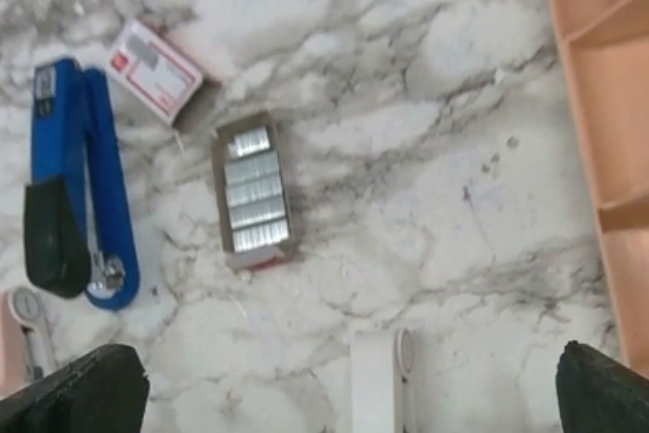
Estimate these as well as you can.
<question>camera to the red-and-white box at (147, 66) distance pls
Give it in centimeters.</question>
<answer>42.4 cm</answer>
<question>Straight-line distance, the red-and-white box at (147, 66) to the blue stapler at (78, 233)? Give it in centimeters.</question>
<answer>10.9 cm</answer>
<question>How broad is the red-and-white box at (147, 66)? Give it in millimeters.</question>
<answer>35 mm</answer>
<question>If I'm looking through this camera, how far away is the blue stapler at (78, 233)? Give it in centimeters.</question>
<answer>39.2 cm</answer>
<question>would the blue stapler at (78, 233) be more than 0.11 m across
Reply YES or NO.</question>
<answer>NO</answer>
